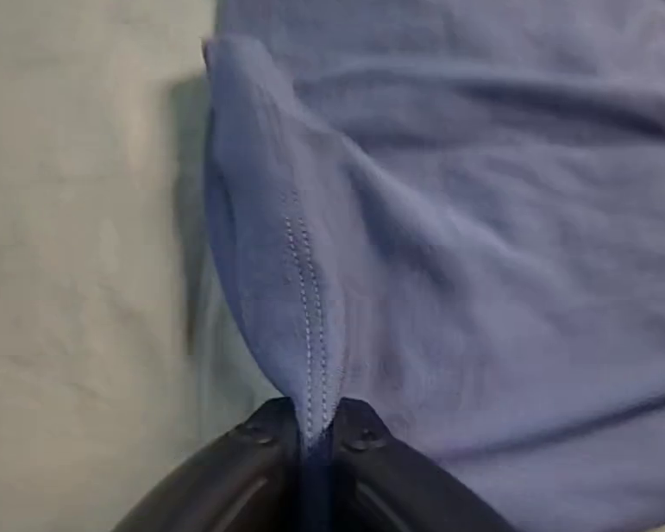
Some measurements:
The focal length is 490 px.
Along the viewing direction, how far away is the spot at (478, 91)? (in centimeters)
As far as I can tell, the spot at (478, 91) is 17.4 cm from the camera.
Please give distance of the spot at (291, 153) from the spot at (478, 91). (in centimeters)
The spot at (478, 91) lies at a distance from the spot at (291, 153) of about 8.3 cm.
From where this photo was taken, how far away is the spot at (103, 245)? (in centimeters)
The estimated depth of the spot at (103, 245) from the camera is 15.1 cm.
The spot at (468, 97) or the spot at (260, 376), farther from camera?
Of the spot at (468, 97) and the spot at (260, 376), the more distant from the viewpoint is the spot at (468, 97).
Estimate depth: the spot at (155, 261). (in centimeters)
The spot at (155, 261) is at a depth of 15.0 cm.
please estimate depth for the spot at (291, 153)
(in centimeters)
The camera is separated from the spot at (291, 153) by 14.1 cm.
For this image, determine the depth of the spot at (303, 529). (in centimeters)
The photo places the spot at (303, 529) at a depth of 9.0 cm.
